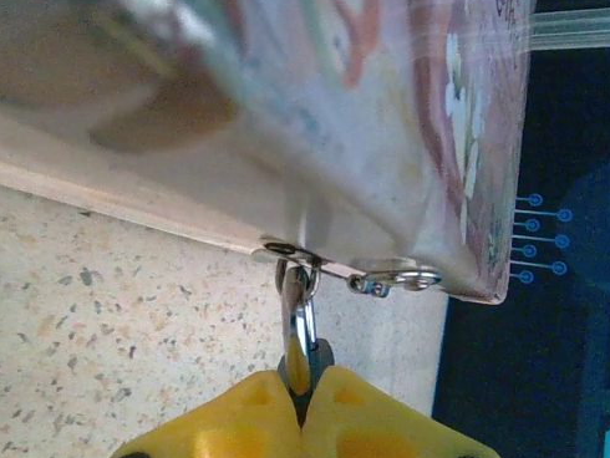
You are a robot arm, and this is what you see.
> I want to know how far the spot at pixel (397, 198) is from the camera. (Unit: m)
The depth is 0.083m.
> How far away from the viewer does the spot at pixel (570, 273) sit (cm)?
Somewhere near 65.2cm.
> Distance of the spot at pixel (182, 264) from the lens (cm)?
The spot at pixel (182, 264) sits about 15.5cm away.
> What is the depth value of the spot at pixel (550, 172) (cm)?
Roughly 68.9cm.
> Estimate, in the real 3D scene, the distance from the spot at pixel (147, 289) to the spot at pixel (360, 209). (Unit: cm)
I get 8.8cm.
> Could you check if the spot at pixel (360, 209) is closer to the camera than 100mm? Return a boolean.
True
